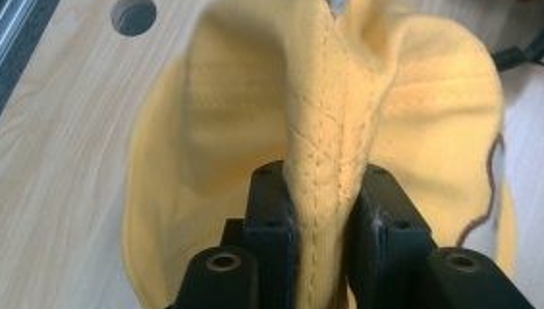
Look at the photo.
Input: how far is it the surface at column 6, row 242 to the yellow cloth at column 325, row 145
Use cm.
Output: approx 42.9 cm
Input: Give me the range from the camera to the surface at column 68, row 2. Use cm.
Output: 46.7 cm.
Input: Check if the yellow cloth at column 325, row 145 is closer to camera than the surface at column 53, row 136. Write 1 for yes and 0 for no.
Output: 1
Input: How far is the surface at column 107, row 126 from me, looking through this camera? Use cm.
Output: Approximately 42.8 cm.
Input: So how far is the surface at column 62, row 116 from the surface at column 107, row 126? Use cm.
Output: 4.9 cm or so.
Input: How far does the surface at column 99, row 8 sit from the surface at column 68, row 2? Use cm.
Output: Around 3.6 cm.
